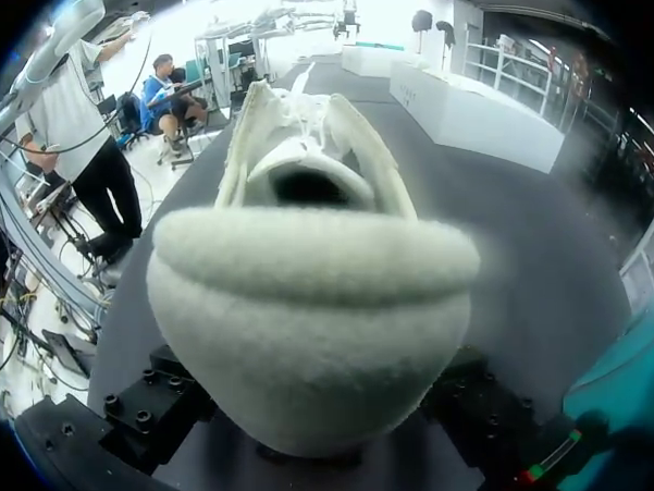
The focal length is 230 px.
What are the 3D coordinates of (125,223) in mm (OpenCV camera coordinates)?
(-1093, -125, 889)

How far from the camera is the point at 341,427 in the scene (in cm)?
5.3

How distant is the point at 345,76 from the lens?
73.4 centimetres

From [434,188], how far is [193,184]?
0.923 feet

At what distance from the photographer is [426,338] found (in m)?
0.046

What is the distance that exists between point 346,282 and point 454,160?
30.8 centimetres

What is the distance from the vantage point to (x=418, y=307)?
47 mm

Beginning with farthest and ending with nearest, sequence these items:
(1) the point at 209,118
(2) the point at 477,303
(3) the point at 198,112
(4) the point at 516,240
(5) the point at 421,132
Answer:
(3) the point at 198,112
(1) the point at 209,118
(5) the point at 421,132
(4) the point at 516,240
(2) the point at 477,303

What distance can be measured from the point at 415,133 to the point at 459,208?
0.619ft

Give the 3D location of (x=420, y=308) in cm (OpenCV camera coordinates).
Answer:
(2.1, 1.4, 4.7)

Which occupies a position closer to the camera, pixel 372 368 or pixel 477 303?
pixel 372 368

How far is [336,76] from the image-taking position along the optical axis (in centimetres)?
73.0

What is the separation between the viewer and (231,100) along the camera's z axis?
6.001ft

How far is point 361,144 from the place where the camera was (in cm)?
8.9

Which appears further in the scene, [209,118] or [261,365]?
[209,118]

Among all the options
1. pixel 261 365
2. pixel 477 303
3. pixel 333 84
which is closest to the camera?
pixel 261 365

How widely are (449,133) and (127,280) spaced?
44.0 cm

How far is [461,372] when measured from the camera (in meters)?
0.060

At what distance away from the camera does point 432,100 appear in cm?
28.0

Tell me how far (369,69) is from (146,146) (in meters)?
3.587

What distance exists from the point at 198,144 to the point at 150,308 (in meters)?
1.945

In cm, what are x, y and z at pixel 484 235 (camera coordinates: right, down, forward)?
(14.7, -1.0, 17.8)
